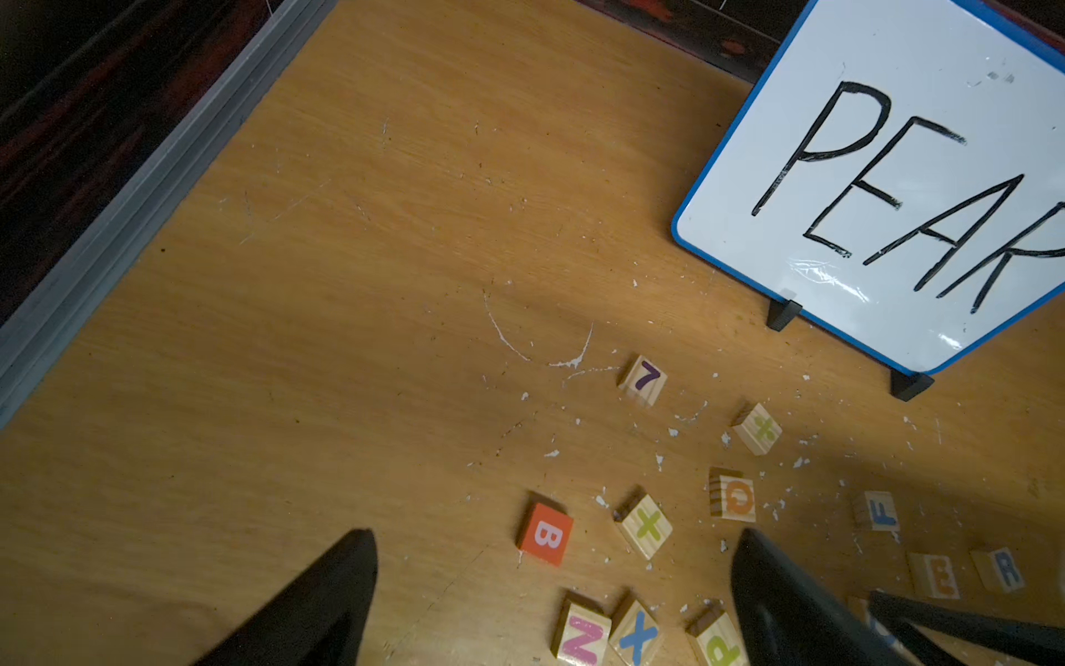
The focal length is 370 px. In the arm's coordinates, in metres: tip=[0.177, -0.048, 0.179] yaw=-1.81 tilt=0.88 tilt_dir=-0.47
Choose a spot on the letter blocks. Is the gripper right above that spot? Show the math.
Letter blocks: at (935, 575)
Where the gripper would land: (471, 511)
Gap right in the image ≈ 0.398 m
Gap up in the image ≈ -0.051 m
Image right, in the arm's axes = (cos(yaw), sin(yaw)) = (cos(-1.81), sin(-1.81)) = (-0.237, -0.972)
Image up, in the arm's axes = (-sin(yaw), cos(yaw)) = (0.972, -0.237)
Move = gap right · image right + gap up · image up = 0.398 · (-0.237, -0.972) + (-0.051) · (0.972, -0.237) = (-0.144, -0.375) m
New position = tip + move = (0.177, -0.048) + (-0.144, -0.375) = (0.033, -0.423) m
Distance to move = √((-0.144)² + (-0.375)²) = 0.402 m
Lined up (within 0.02 m)? 0.402 ≥ 0.02, so no
